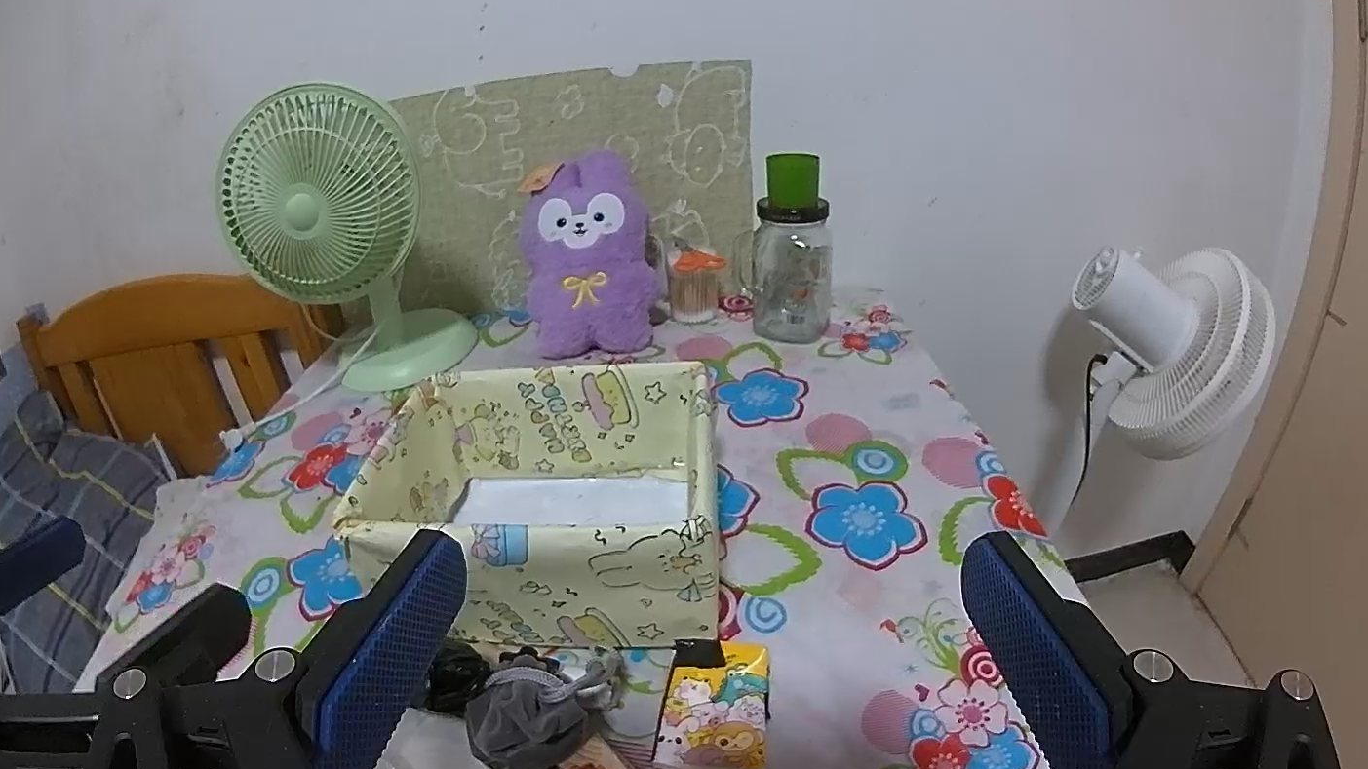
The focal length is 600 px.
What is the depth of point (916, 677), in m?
0.27
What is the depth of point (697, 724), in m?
0.24
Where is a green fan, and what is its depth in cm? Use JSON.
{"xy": [318, 179], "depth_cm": 41.8}
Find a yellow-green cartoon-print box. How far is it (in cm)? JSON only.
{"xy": [638, 584], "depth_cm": 27.0}
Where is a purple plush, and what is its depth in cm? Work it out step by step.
Position in the image: (583, 227)
Edges: (529, 261), (646, 247)
Apparent size = √((646 − 529)² + (261 − 247)²) = 118 px
True size ≈ 12.3 cm
Depth = focal length × true size ÷ apparent size = 600 × 12.3 ÷ 118 = 62.5 cm
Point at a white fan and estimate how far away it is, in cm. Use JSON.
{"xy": [1191, 328], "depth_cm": 55.3}
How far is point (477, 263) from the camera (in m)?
0.70
